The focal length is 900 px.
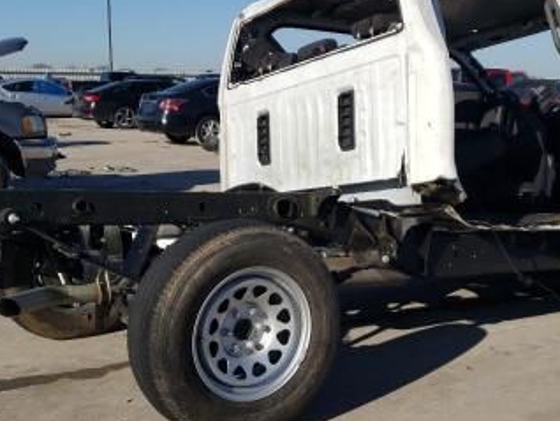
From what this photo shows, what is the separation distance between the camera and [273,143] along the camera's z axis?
5361 mm

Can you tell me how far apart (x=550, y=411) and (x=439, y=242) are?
1008 millimetres

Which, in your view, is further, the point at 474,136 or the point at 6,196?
the point at 474,136

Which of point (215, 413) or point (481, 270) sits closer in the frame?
point (215, 413)

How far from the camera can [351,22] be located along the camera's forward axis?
603cm

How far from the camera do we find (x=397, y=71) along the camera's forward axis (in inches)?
167

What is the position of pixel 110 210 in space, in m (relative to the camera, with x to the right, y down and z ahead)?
(-0.73, 0.00, 4.02)

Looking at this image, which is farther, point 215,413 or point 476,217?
point 476,217

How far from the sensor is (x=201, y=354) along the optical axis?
355 centimetres

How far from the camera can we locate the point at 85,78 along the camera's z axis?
64.0 meters

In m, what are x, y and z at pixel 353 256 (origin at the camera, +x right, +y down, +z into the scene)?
(0.37, 0.23, 4.53)

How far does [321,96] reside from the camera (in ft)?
16.0

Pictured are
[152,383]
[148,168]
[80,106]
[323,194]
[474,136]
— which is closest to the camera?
[152,383]

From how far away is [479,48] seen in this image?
641 centimetres

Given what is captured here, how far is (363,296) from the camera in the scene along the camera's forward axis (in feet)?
20.5

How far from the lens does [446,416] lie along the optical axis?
3912 mm

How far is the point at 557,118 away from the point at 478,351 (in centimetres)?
168

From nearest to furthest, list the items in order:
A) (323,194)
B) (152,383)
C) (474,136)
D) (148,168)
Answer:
(152,383)
(323,194)
(474,136)
(148,168)

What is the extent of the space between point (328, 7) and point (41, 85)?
3063 centimetres

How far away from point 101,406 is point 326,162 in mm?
1690

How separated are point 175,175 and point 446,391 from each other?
1061 cm

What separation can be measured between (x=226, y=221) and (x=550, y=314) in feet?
9.05

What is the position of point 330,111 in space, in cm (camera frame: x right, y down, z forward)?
(27, -52, 479)
